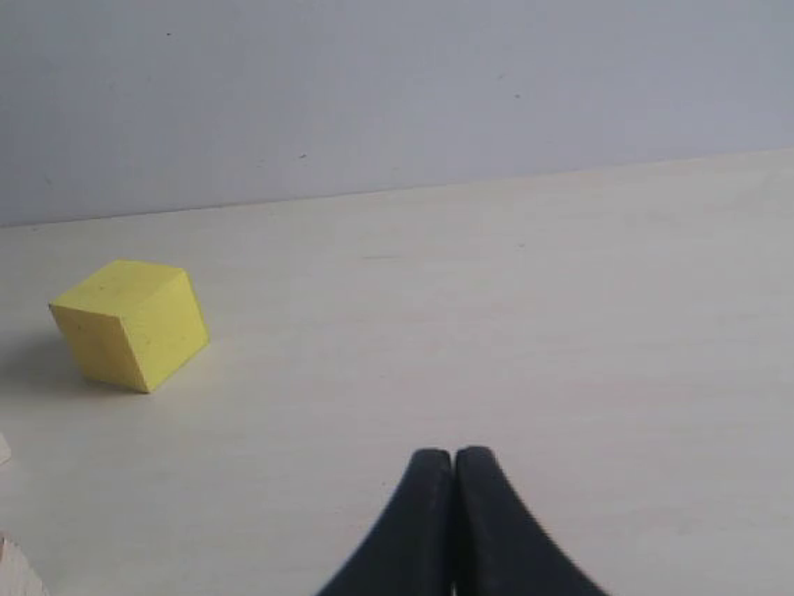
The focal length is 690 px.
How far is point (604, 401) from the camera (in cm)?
40.6
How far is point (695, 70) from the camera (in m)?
0.639
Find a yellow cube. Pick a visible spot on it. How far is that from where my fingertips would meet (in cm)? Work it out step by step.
Where the fingertips would meet: at (453, 500), depth ≈ 12.0 cm
Yellow cube: at (131, 324), depth ≈ 42.3 cm
Forward = object depth − fingertip depth = 42.3 − 12.0 = 30.3 cm
Right of the fingertips ≈ -19.2 cm
Down from the fingertips ≈ -2.3 cm
Total distance = √(forward² + right² + down²) = √(30.3² + (-19.2)² + (-2.3)²) = 35.9 cm
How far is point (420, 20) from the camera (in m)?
0.602
